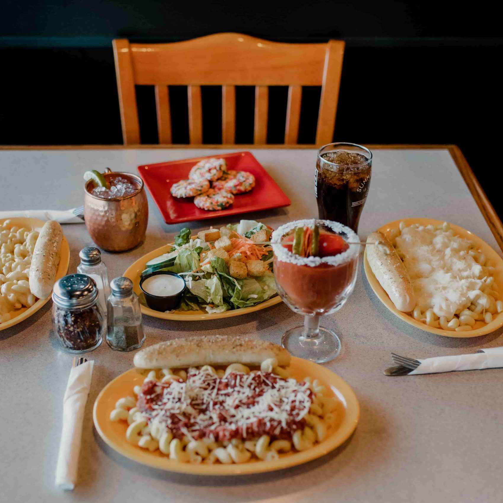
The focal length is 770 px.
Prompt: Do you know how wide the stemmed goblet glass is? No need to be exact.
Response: The real width of the stemmed goblet glass is roughly 9 cm.

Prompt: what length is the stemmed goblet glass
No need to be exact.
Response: Taking its longest dimension, the stemmed goblet glass measures about 16 cm.

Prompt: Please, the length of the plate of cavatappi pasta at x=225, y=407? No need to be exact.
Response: The maximum extent of the plate of cavatappi pasta at x=225, y=407 is roughly 28 cm.

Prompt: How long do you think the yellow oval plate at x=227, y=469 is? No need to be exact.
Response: The actual length of the yellow oval plate at x=227, y=469 is close to 28 cm.

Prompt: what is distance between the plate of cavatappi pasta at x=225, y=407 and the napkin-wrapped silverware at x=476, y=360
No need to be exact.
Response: A straight line from the plate of cavatappi pasta at x=225, y=407 to the napkin-wrapped silverware at x=476, y=360 would be 33 cm long.

